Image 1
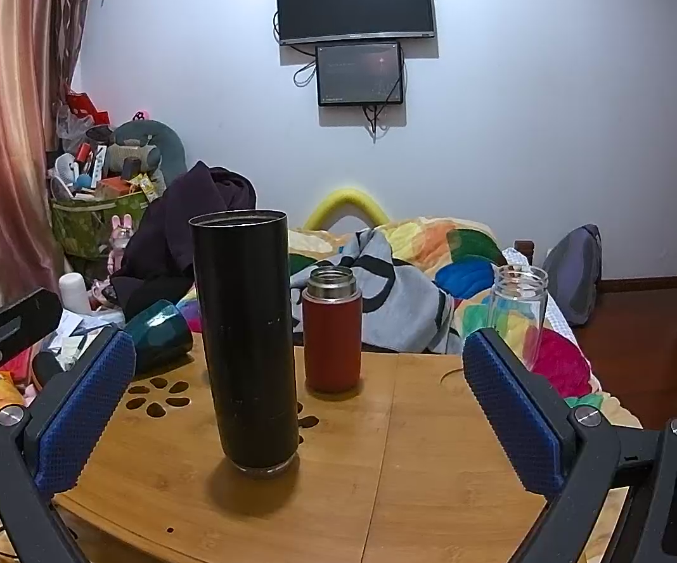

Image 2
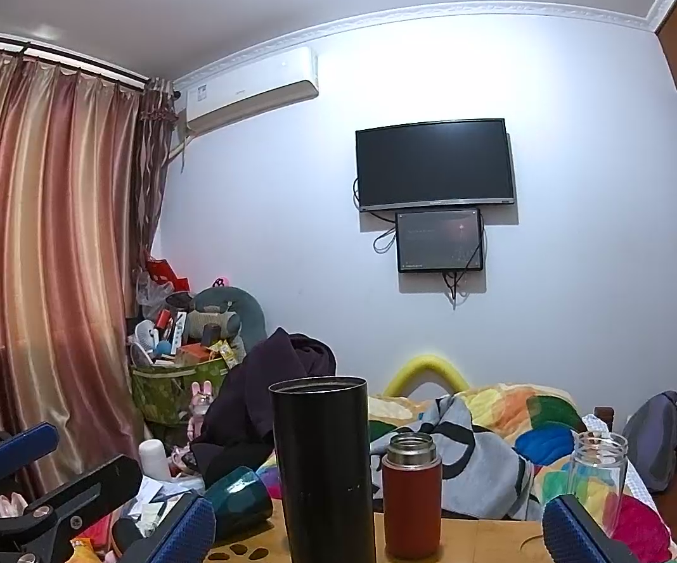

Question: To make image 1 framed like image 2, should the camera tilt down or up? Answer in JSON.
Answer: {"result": "up"}

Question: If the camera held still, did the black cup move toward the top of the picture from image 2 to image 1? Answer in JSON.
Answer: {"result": "yes"}

